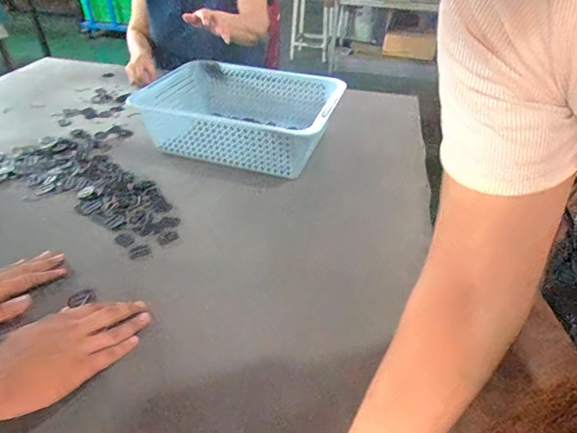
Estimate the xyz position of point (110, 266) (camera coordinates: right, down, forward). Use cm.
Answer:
(-26.1, 7.4, 57.5)

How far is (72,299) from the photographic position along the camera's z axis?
52.1 centimetres

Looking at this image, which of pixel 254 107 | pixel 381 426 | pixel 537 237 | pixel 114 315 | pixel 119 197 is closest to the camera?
pixel 537 237

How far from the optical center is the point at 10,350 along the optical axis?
0.38m

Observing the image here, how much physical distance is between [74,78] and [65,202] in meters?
0.56

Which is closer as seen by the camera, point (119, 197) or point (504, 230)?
point (504, 230)

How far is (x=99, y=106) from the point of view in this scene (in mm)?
1016

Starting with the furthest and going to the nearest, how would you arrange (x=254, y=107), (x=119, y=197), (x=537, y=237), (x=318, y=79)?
(x=254, y=107), (x=318, y=79), (x=119, y=197), (x=537, y=237)

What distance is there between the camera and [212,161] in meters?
0.80

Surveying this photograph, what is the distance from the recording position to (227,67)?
3.064 feet

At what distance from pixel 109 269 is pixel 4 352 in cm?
20.1

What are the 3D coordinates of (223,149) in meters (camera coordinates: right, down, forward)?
(-0.127, -0.130, 0.769)

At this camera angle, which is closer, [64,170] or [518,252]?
[518,252]

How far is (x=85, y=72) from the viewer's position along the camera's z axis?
112.2cm

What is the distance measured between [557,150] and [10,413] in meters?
0.47

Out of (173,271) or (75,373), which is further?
(173,271)

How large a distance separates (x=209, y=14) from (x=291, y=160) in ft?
1.19

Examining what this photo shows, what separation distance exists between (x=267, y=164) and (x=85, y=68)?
0.76 metres

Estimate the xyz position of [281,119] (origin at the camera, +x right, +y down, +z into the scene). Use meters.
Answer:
(-0.017, -0.235, 0.956)

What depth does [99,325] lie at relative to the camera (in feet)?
1.48

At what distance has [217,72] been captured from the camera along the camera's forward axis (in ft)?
3.04

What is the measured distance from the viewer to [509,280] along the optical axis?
0.28 m

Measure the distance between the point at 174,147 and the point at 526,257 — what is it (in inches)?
27.16
